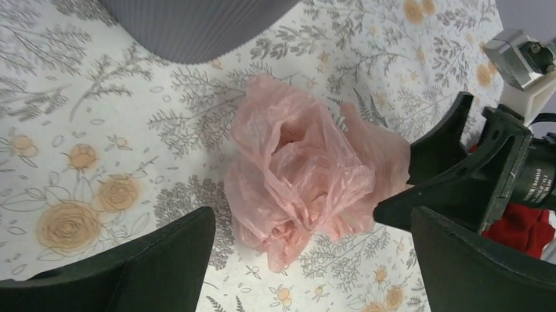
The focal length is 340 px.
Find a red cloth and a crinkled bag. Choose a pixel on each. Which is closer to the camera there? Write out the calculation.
Red cloth: at (524, 232), depth: about 48.1 cm
Crinkled bag: at (312, 173), depth: about 26.7 cm
Comparison: 26.7 < 48.1
Closer: crinkled bag
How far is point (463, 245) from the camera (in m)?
0.098
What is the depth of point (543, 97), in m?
0.237
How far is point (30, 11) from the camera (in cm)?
25.7
